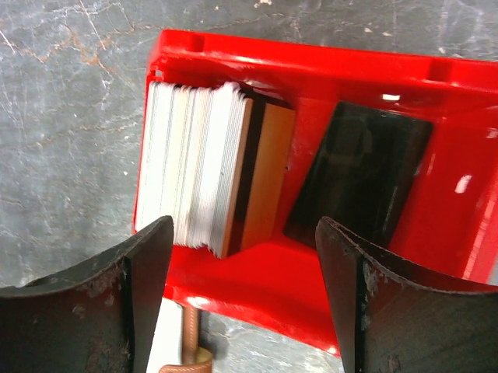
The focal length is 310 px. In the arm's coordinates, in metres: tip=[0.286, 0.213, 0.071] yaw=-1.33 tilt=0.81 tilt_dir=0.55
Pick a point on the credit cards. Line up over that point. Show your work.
Credit cards: pixel (199, 171)
Spot straight below the gripper: (258, 212)
Error right in the image ≈ -0.025 m
Error up in the image ≈ 0.026 m
Image right, in the arm's axes = (cos(yaw), sin(yaw)) = (cos(-1.33), sin(-1.33)) = (0.238, -0.971)
Image up, in the arm's axes = (-sin(yaw), cos(yaw)) = (0.971, 0.238)
Move = error right × image right + error up × image up = -0.025 × (0.238, -0.971) + 0.026 × (0.971, 0.238) = (0.019, 0.030) m
Target = tip + move = (0.286, 0.213) + (0.019, 0.030) = (0.305, 0.243) m
Distance to move = √(0.019² + 0.030²) = 0.036 m
Already lined up (within 0.02 m)? 0.036 ≥ 0.02, so no
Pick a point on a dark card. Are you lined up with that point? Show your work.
Dark card: pixel (358, 175)
Spot straight below the gripper: (258, 212)
Error right in the image ≈ 0.054 m
Error up in the image ≈ 0.021 m
Image right, in the arm's axes = (cos(yaw), sin(yaw)) = (cos(-1.33), sin(-1.33)) = (0.238, -0.971)
Image up, in the arm's axes = (-sin(yaw), cos(yaw)) = (0.971, 0.238)
Move = error right × image right + error up × image up = 0.054 × (0.238, -0.971) + 0.021 × (0.971, 0.238) = (0.033, -0.047) m
Target = tip + move = (0.286, 0.213) + (0.033, -0.047) = (0.319, 0.166) m
Distance to move = √(0.033² + (-0.047)²) = 0.057 m
Lined up (within 0.02 m)? 0.057 ≥ 0.02, so no
